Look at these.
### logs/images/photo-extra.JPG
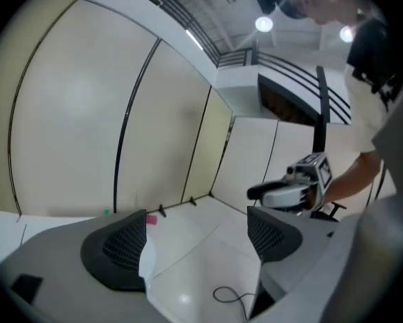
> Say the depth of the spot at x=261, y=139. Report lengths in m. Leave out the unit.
1.81
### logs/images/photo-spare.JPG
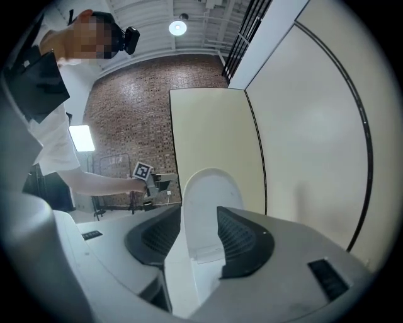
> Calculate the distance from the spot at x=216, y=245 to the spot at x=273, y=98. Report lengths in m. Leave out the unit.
1.16
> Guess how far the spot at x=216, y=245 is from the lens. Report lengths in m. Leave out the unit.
0.45
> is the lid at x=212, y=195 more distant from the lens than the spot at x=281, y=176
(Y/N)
N
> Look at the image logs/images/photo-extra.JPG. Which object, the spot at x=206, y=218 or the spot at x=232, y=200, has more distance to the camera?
spot at x=232, y=200
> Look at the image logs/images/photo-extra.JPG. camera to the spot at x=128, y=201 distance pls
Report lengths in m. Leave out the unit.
0.87
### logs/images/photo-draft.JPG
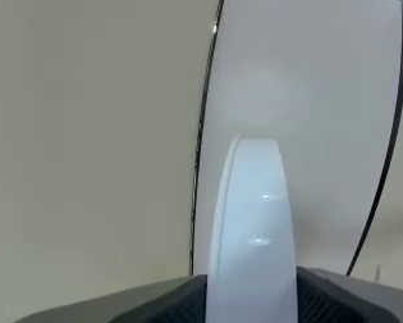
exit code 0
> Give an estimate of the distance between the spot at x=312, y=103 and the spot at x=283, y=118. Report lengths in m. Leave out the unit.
0.14
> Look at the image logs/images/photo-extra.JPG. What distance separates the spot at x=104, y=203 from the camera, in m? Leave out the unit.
0.68
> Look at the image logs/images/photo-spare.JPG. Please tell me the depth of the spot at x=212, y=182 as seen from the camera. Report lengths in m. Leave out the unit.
0.55
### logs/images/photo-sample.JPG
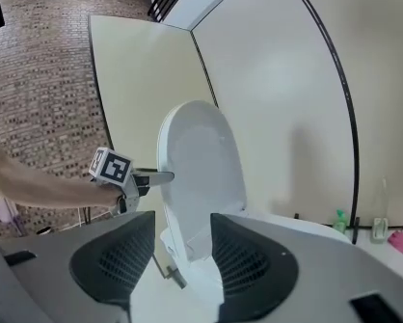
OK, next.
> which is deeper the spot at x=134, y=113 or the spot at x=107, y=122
spot at x=134, y=113
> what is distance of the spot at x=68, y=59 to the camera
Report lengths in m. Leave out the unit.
1.36
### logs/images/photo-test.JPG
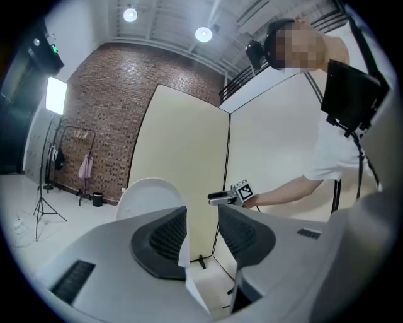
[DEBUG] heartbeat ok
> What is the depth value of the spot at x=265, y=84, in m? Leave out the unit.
1.29
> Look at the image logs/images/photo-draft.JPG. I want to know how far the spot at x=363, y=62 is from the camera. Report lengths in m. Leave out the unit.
0.60
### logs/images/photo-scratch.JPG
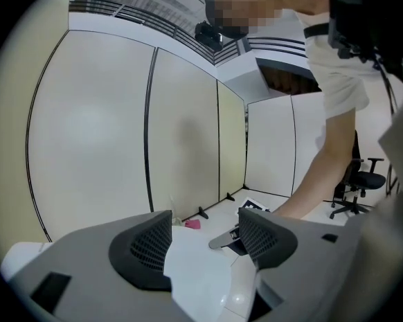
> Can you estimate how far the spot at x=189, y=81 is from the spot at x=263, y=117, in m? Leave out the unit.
1.53
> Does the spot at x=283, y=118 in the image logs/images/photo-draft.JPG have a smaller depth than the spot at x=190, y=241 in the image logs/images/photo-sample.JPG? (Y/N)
N
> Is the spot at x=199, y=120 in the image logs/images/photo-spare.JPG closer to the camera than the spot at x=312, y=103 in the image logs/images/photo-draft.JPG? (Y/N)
N
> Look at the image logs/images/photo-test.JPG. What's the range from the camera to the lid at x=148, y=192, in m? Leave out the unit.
0.42
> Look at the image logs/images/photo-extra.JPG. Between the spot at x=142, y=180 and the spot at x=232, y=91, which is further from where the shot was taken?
spot at x=232, y=91
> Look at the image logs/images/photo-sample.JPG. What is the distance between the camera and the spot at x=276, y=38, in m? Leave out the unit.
0.67
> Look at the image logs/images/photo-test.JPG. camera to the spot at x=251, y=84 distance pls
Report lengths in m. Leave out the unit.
1.61
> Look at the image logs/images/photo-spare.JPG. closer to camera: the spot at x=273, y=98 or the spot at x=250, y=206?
spot at x=273, y=98
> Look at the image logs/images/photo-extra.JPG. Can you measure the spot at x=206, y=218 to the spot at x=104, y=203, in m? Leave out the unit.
1.20
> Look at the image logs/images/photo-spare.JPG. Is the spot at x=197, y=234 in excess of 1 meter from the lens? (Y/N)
N
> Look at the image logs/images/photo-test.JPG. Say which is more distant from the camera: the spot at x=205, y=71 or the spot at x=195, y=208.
spot at x=205, y=71
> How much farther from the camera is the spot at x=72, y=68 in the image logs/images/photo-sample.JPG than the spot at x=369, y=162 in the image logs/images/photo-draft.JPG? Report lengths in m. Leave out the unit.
0.78
